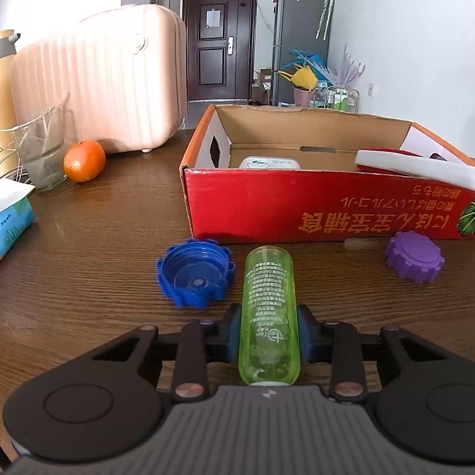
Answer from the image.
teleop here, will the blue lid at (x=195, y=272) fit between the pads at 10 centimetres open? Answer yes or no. Yes.
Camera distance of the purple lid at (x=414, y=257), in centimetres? It's 20.0 centimetres away.
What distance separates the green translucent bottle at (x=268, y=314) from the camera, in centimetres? That's 12.9 centimetres.
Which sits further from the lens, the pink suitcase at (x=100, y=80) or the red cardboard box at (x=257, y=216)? That's the pink suitcase.
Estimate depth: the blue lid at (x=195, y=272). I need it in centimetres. Its depth is about 18.6 centimetres.
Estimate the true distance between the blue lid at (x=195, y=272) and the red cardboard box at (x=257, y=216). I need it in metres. I get 0.062 metres.
